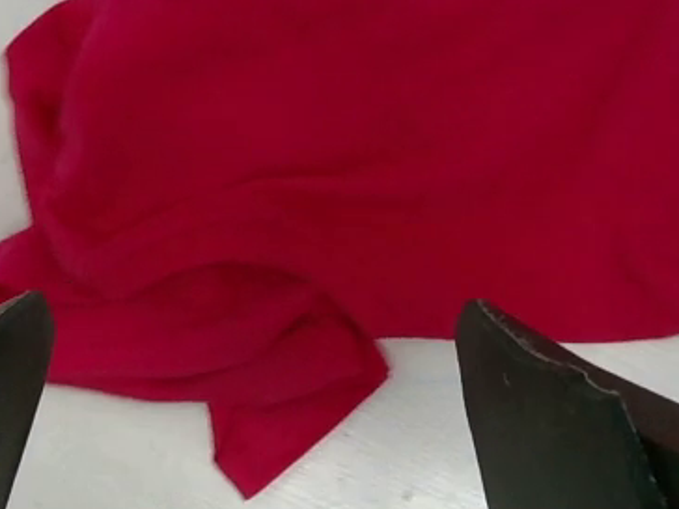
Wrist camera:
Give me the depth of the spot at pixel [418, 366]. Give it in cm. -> About 34.6 cm from the camera.
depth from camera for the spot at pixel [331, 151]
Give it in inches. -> Roughly 12.3 in from the viewpoint.
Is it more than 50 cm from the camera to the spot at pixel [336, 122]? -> Nope.
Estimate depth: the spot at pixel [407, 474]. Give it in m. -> About 0.348 m from the camera.
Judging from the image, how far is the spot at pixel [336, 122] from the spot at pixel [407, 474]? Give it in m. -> About 0.167 m, straight-line.
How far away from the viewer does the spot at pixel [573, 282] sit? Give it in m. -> Depth: 0.327 m.
